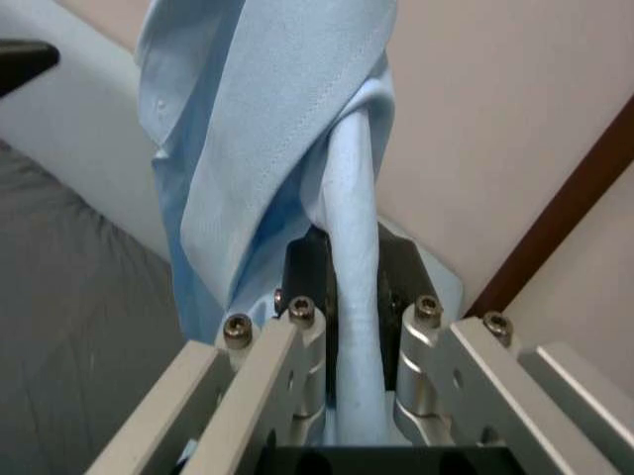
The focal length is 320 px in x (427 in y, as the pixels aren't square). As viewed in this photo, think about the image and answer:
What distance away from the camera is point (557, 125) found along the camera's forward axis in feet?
1.931

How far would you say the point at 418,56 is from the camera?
2.088ft

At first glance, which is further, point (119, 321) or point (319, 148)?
point (119, 321)

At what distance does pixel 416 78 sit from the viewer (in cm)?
65.4

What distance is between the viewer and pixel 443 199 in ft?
2.405

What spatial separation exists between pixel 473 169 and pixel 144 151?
824 millimetres

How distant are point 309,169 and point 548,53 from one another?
62.6 cm

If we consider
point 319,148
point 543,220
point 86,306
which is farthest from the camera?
point 86,306

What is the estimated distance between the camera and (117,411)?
2.279 feet

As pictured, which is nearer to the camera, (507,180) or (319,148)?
(319,148)

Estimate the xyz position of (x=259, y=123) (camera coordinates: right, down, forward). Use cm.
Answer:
(-2.2, -3.5, 13.2)

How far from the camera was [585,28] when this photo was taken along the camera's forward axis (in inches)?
20.52

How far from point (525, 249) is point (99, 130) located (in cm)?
108.1

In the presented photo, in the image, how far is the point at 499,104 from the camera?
61.2 centimetres

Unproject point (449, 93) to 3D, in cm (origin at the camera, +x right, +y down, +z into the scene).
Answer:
(26.9, -21.6, 64.0)

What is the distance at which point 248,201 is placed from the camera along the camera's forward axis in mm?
143

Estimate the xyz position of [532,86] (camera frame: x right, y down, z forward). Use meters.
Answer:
(0.397, -0.206, 0.581)

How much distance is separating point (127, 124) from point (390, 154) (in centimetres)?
69.4

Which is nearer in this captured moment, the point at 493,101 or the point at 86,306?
the point at 493,101

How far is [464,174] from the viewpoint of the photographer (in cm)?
69.2

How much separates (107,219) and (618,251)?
51.45 inches

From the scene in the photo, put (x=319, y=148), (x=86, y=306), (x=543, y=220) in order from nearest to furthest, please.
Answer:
(x=319, y=148), (x=543, y=220), (x=86, y=306)

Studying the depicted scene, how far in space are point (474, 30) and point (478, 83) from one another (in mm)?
73
